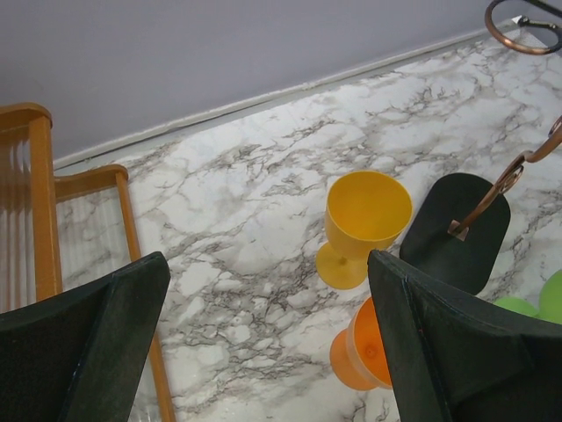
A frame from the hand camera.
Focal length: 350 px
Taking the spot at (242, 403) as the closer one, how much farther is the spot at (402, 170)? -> 6.5 in
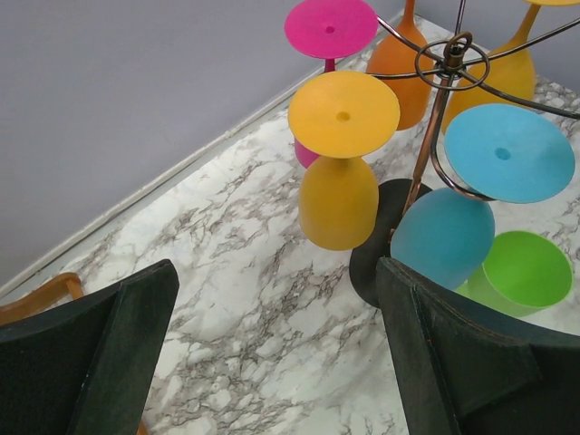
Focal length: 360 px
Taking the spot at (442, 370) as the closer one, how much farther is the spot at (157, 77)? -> 17.8 in
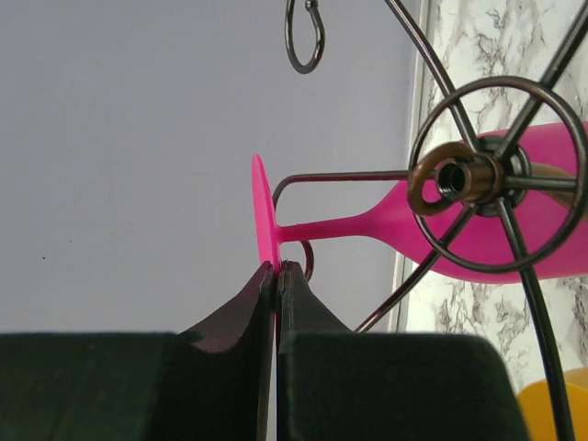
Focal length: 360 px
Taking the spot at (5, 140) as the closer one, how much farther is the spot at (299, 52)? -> 4.5 in
